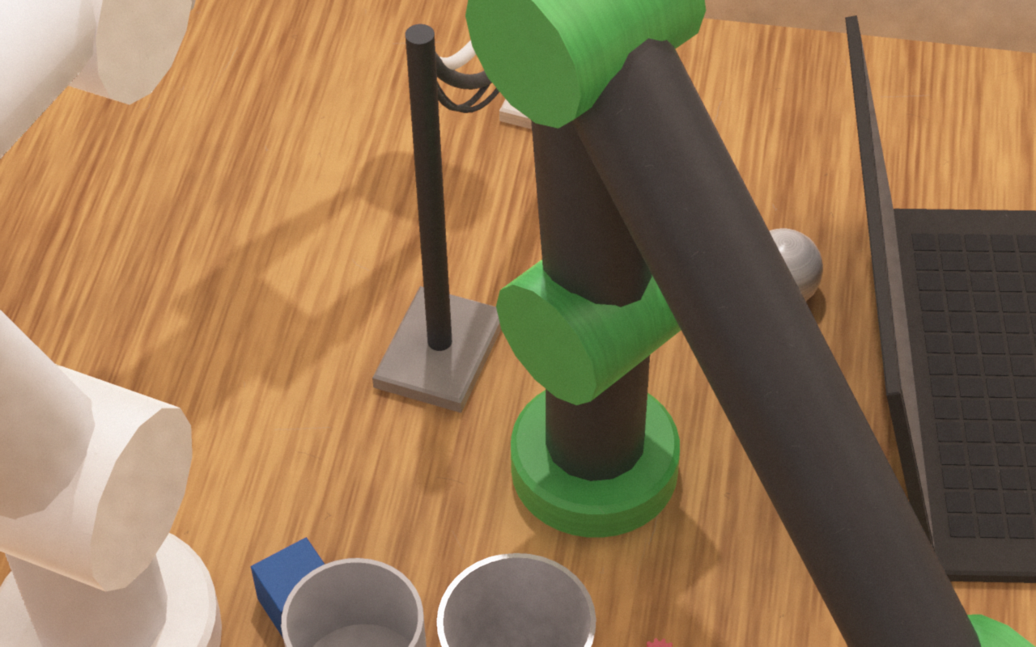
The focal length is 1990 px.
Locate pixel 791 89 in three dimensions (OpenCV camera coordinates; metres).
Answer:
(0.216, -0.184, 1.566)

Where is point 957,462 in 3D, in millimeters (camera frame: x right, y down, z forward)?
(292, 92, 1321)

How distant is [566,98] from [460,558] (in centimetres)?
39.5

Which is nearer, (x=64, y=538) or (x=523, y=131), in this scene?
(x=64, y=538)

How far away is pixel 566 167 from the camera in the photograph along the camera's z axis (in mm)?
1078

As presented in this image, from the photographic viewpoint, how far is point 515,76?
1034 millimetres

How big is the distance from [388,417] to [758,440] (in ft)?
1.260

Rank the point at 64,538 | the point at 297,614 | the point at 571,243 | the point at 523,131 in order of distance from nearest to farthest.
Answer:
the point at 64,538 < the point at 571,243 < the point at 297,614 < the point at 523,131

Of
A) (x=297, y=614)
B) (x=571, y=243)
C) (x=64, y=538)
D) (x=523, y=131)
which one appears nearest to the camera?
(x=64, y=538)

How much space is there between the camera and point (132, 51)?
1132 mm

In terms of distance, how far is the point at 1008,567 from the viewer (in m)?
1.270

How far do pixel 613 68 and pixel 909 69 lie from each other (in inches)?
24.97

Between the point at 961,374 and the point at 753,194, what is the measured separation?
223 mm

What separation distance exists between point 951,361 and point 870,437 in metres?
0.341

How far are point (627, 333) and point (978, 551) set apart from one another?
0.295 meters

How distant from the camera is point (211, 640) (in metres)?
1.226

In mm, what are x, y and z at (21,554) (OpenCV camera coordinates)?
(-271, 126, 1086)

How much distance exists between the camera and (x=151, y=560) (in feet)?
3.879

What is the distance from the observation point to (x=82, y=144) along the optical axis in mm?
1536

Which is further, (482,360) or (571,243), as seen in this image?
(482,360)

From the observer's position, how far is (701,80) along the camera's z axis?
1.573m

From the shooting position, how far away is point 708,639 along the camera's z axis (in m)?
1.253
